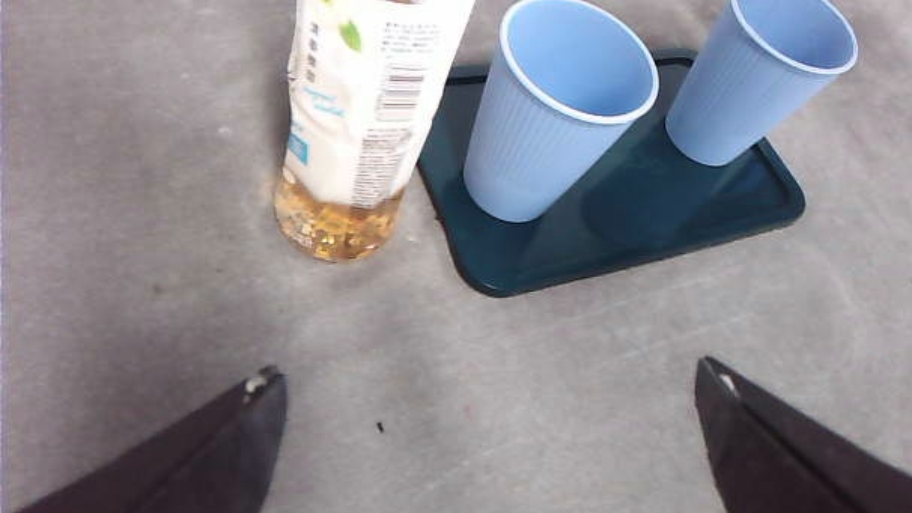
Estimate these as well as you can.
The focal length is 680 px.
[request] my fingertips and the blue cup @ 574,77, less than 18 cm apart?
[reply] No
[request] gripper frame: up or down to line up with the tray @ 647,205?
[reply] Shift down.
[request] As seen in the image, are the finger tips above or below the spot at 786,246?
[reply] In the image, the finger tips are below the spot at 786,246.
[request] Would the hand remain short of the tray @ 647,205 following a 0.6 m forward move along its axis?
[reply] No
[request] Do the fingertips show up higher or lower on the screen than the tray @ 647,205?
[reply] The fingertips are lower in the camera image.
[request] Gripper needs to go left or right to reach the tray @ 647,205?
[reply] Right, that's it.
